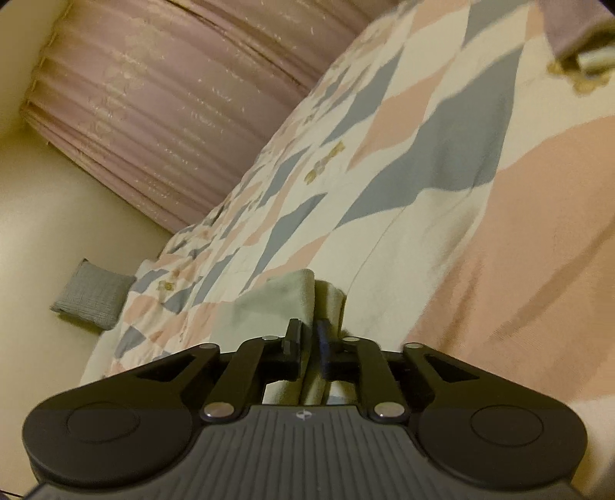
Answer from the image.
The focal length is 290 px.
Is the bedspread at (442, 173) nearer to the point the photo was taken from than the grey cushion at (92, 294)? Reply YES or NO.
YES

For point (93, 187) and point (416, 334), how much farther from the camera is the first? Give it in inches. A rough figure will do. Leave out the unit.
65

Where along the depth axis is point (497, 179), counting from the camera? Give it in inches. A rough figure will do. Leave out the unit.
5

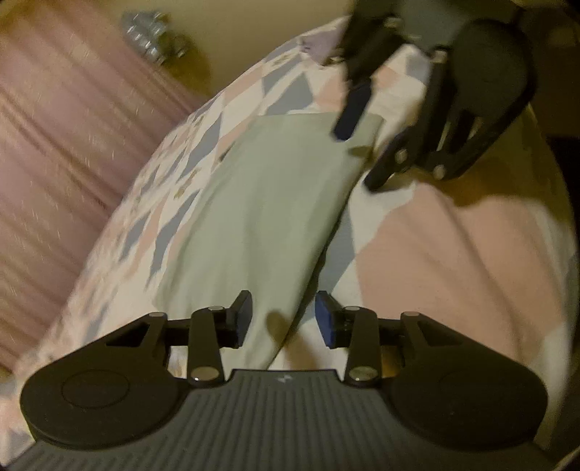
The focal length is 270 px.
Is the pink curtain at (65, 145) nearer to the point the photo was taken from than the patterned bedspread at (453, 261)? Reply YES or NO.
NO

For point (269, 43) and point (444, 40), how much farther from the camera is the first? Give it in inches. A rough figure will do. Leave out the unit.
65

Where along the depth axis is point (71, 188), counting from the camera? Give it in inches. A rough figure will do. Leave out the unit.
56

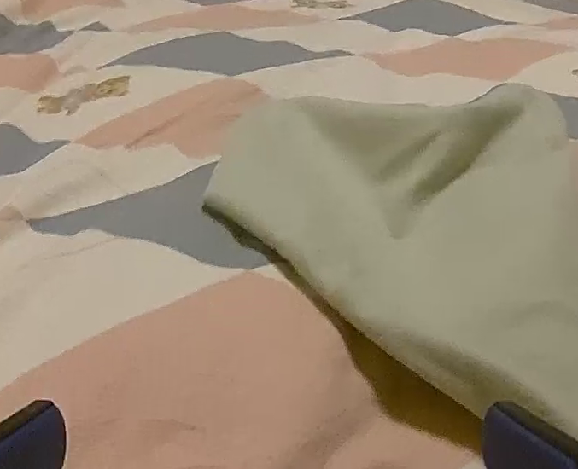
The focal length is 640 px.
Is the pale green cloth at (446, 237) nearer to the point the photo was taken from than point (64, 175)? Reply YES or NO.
YES

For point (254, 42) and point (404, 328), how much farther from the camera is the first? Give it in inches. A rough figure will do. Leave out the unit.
16

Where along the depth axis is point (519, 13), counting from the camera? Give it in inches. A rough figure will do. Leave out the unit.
32

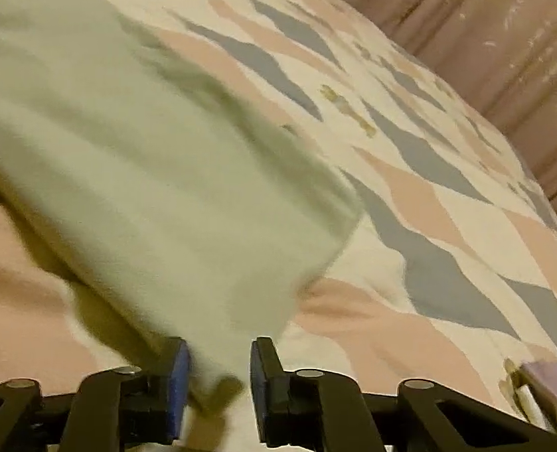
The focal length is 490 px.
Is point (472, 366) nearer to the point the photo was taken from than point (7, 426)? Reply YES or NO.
NO

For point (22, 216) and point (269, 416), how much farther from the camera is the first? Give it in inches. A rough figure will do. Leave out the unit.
2

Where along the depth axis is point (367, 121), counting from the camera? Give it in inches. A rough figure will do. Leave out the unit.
23

